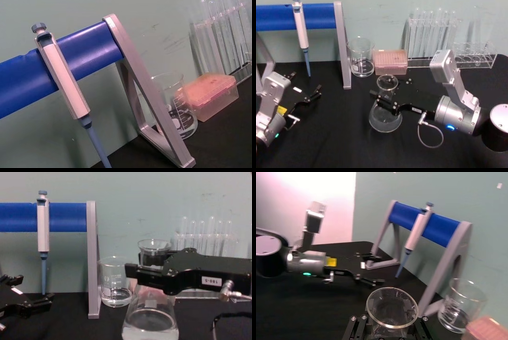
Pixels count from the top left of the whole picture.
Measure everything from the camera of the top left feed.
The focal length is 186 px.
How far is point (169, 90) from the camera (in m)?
0.356
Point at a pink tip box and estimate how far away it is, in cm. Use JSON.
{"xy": [209, 93], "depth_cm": 40.0}
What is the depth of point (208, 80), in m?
0.449
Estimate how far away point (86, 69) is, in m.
0.277
